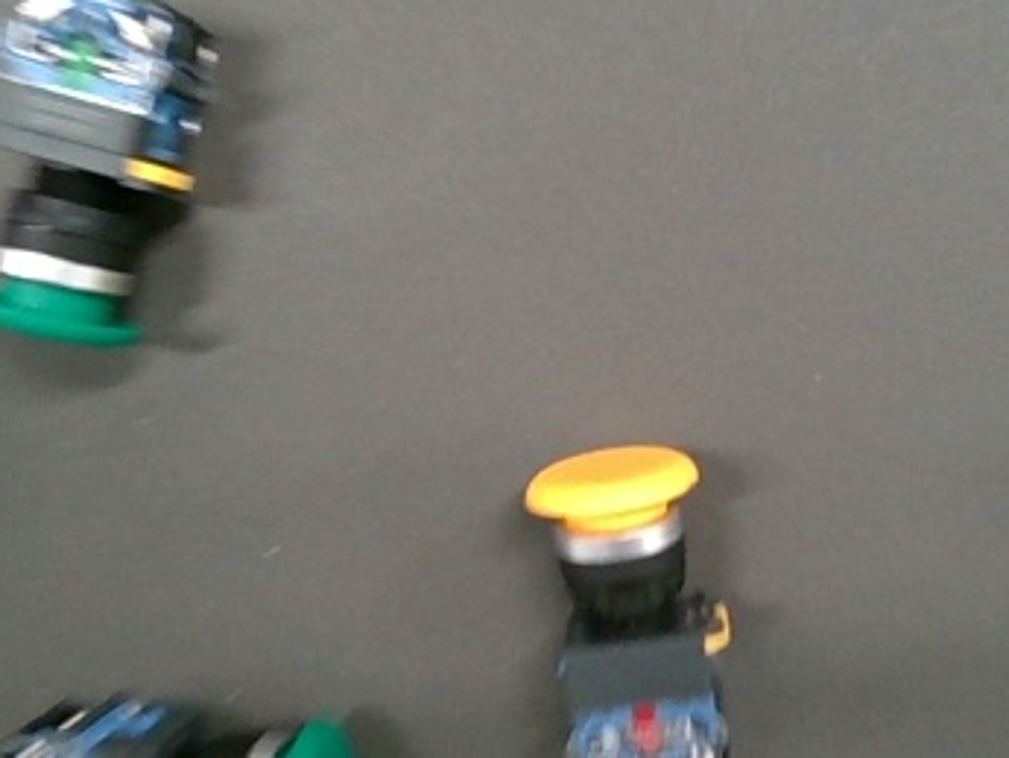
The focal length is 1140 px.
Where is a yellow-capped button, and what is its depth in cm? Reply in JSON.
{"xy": [615, 487], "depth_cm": 24.6}
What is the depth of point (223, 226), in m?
0.275
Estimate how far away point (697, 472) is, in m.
0.279
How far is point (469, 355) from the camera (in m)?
0.277
